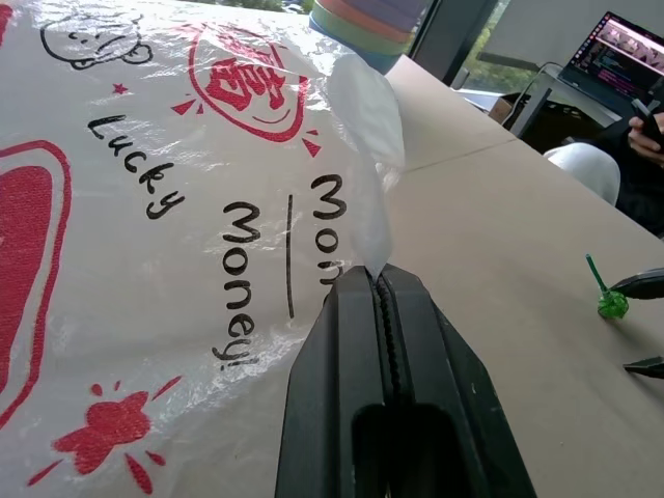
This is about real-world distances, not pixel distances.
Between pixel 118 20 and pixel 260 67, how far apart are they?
0.179ft

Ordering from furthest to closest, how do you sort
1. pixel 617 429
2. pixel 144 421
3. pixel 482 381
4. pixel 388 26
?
1. pixel 388 26
2. pixel 617 429
3. pixel 144 421
4. pixel 482 381

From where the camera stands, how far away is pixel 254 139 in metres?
0.125

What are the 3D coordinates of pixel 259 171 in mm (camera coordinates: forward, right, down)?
(120, -21, -23)

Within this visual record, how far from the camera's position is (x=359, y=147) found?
0.377 ft

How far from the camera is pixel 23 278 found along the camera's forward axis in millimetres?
105

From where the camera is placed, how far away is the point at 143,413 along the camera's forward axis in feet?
0.324

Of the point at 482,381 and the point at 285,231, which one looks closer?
the point at 482,381

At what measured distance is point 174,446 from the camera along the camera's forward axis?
0.332 ft

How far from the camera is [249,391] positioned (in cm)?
10.7

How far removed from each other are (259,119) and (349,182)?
3.8cm

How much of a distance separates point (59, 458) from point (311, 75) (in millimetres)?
123

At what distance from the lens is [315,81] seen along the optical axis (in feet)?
0.432

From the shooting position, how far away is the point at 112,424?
0.097m

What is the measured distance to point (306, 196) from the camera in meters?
0.115

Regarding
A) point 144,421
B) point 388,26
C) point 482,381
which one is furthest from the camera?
point 388,26

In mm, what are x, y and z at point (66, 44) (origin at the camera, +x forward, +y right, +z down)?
(121, -79, -62)

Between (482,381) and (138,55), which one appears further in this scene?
(138,55)

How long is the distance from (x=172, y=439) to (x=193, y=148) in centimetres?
8.1

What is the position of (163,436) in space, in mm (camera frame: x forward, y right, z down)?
(99, -41, 45)

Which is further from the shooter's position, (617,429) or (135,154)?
(617,429)
